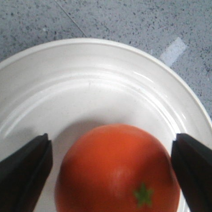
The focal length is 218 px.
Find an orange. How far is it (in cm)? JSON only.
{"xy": [118, 172], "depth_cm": 9.7}
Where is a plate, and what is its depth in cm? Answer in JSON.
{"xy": [89, 89], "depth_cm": 16.9}
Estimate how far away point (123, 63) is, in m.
0.17
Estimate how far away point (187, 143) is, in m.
0.10
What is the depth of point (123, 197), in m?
0.09
